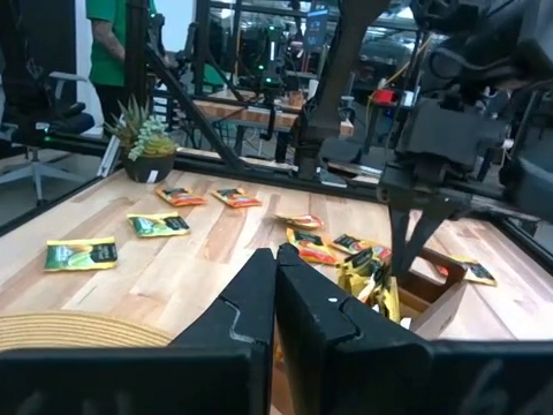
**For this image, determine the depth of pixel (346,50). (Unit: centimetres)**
Pixel (346,50) appears at a camera distance of 60.5 centimetres.

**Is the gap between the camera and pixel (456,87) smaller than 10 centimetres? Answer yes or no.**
no

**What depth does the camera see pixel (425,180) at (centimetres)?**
Pixel (425,180) appears at a camera distance of 30.7 centimetres.

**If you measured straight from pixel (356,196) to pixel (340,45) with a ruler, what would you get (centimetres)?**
Pixel (340,45) lies at a distance from pixel (356,196) of about 29.3 centimetres.

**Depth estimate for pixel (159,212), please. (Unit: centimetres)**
Pixel (159,212) has a depth from the camera of 55.7 centimetres.

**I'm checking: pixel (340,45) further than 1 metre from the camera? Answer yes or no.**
no

